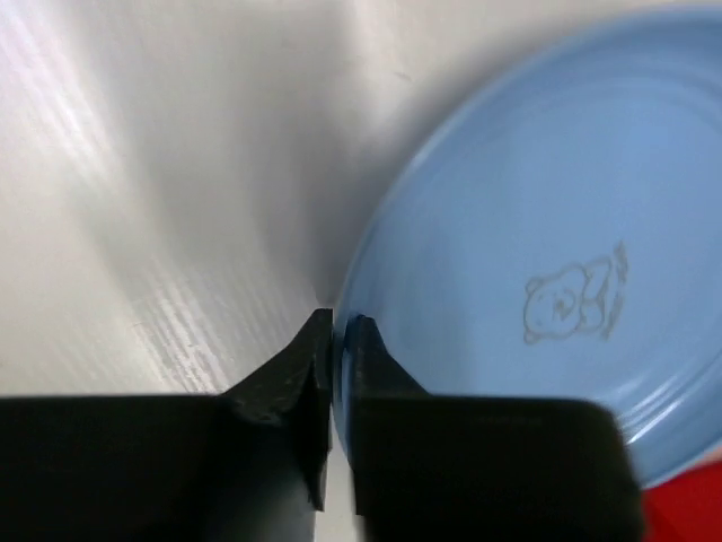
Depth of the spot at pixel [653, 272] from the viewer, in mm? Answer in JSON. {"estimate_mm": 171}
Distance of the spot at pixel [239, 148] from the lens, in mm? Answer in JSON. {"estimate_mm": 126}
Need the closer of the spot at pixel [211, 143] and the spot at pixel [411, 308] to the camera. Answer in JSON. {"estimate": "spot at pixel [211, 143]"}
